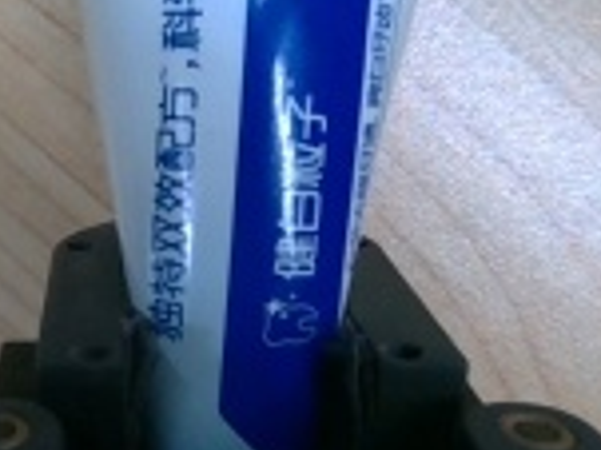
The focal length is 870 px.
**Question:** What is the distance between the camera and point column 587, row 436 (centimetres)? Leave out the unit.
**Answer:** 7.6

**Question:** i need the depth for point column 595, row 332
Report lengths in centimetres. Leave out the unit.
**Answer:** 14.8

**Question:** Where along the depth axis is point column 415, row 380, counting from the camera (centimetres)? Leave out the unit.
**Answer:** 7.7

